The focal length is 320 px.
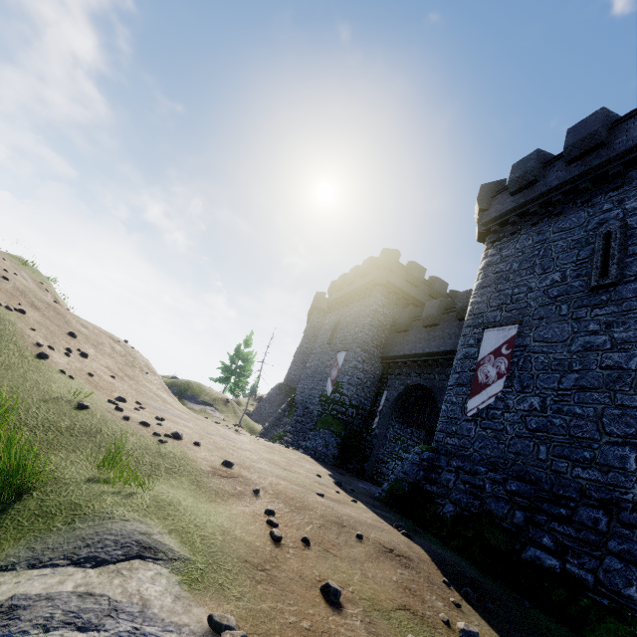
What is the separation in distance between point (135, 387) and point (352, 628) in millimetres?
11851

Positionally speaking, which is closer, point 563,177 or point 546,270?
point 546,270

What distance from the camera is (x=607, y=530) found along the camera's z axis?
7.41 metres

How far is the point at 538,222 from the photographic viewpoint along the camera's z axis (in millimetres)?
14102

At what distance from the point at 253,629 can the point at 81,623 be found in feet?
5.07

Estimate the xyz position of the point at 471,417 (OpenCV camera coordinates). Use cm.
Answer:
(593, 384, 1236)

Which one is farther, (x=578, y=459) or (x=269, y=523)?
(x=578, y=459)

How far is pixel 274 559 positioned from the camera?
4.46 meters

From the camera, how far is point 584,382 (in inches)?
373

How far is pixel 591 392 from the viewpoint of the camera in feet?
30.2

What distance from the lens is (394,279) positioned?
26.2 metres

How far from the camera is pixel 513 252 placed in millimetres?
14641

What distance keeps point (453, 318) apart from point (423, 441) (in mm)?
9050

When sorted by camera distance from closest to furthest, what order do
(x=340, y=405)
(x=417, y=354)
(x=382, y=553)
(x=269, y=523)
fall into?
(x=269, y=523) < (x=382, y=553) < (x=417, y=354) < (x=340, y=405)

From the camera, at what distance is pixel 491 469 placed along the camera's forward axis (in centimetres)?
1057

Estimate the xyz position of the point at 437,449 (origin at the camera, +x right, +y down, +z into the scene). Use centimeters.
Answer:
(485, 534, 1298)

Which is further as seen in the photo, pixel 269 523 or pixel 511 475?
pixel 511 475

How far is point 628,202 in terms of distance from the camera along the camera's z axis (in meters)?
10.9

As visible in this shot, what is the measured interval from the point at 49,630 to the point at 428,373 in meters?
19.5

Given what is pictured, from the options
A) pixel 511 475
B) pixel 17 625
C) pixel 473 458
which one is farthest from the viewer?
pixel 473 458

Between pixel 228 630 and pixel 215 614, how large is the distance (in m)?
0.18

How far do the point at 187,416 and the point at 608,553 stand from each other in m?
13.7

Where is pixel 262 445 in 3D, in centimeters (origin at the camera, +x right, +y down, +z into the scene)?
(-270, 610, 1530)
